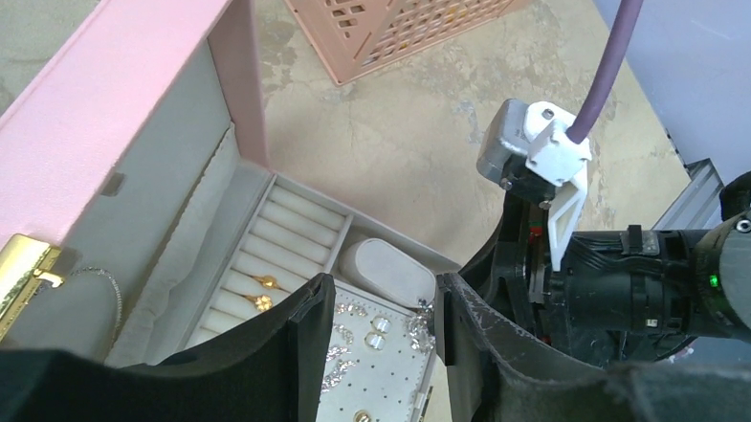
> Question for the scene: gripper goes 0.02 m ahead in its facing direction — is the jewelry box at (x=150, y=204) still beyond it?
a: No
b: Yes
b
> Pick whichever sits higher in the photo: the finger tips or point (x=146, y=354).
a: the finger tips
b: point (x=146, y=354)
a
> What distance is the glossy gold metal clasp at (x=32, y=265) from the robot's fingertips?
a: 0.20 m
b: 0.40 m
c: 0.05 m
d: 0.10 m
d
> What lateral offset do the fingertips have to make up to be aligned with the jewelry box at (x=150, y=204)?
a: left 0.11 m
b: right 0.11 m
a
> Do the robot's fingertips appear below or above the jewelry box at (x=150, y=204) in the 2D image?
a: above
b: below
b
